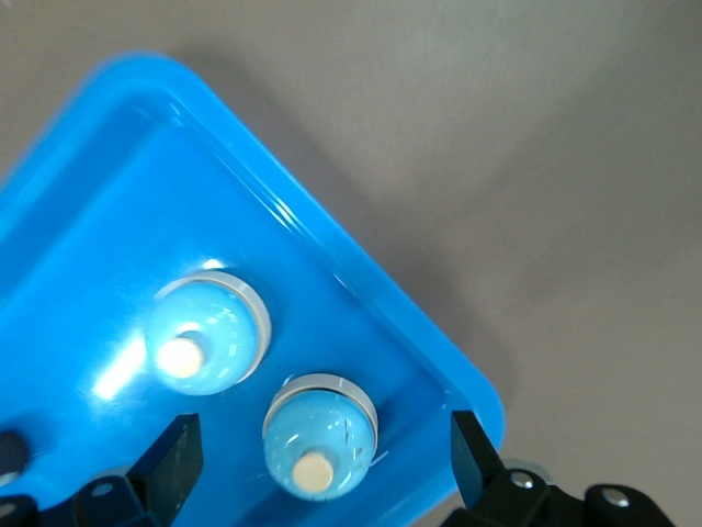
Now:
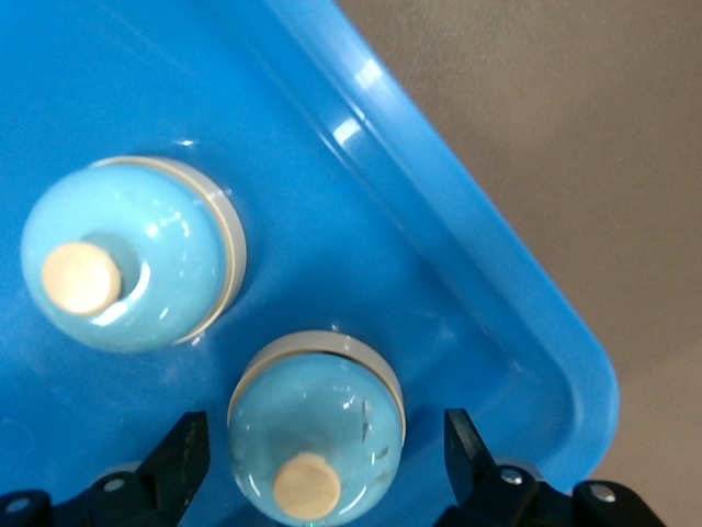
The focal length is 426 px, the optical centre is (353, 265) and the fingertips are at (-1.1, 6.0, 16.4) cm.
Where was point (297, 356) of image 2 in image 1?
[307, 391]
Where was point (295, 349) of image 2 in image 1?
[306, 387]
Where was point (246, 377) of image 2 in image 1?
[275, 405]
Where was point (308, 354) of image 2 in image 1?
[314, 390]
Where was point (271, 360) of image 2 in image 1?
[290, 394]
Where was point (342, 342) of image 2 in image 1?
[337, 381]
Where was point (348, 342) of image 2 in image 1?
[341, 381]
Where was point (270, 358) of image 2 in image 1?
[290, 393]
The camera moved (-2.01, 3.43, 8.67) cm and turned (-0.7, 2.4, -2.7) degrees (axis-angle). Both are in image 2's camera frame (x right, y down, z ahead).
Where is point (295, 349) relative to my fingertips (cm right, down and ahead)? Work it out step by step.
In image 1: (306, 387)
Lens distortion: small
With the camera's turn undone = (306, 387) rotated by (0.7, -2.4, 2.7) degrees = (282, 379)
Parallax in y = 379 - 349 = 30 px
Pixels from centre = 379 - 265 = 114 px
Depth = (focal length * move down - pixels from centre * move ahead) / parallax = (426 * 3.43 - 114 * 8.67) / 30 = (1461.18 - 988.38) / 30 = 472.8 / 30 = 15.8 cm
Right of the camera = (x - centre x) * depth / focal length = (295 - 353) * 15.8 / 426 = -2.2 cm
Down from the camera = (y - centre y) * depth / focal length = (349 - 265) * 15.8 / 426 = 3.1 cm
Offset = (right, down, depth) - fingertips = (-2.2, 3.1, 15.8) - (-1.1, 6.0, 16.4) = (-1.1, -2.9, -0.6) cm
Between the fingers? no
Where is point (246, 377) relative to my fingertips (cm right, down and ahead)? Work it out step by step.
In image 1: (275, 405)
Lens distortion: small, but the point shifts too little to triangulate reliably
Estimated depth: about 15.3 cm
Right of the camera = (x - centre x) * depth / focal length = (246 - 353) * 15.3 / 426 = -3.8 cm
Down from the camera = (y - centre y) * depth / focal length = (377 - 265) * 15.3 / 426 = 4.0 cm
Offset = (right, down, depth) - fingertips = (-3.8, 4.0, 15.3) - (-1.1, 6.0, 16.4) = (-2.7, -2.0, -1.1) cm
Between the fingers? no
